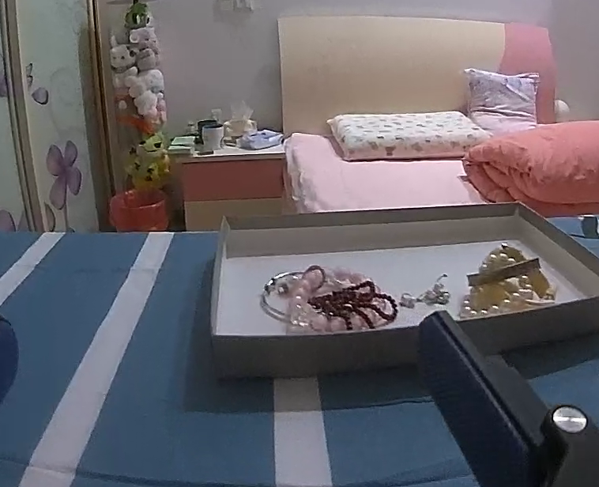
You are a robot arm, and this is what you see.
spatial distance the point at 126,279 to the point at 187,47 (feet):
6.5
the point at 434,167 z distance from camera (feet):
5.9
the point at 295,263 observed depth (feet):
1.5
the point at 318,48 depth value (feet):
6.9
